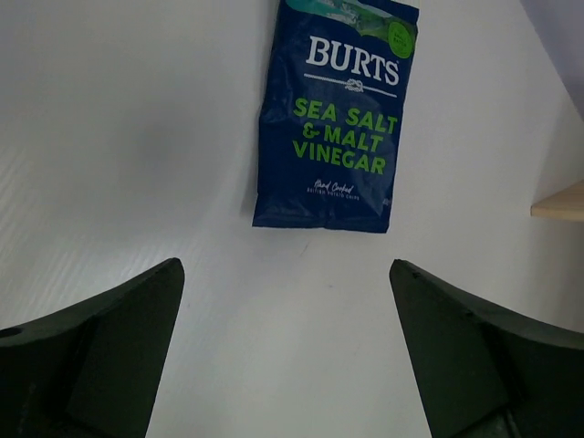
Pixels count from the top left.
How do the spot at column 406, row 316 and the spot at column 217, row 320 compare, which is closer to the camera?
That's the spot at column 406, row 316.
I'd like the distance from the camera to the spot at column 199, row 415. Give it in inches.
Looks like 11 inches.
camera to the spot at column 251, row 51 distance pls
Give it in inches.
Roughly 10 inches.
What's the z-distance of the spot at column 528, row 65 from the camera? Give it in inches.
18 inches.
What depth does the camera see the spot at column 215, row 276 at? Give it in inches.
11 inches or so.
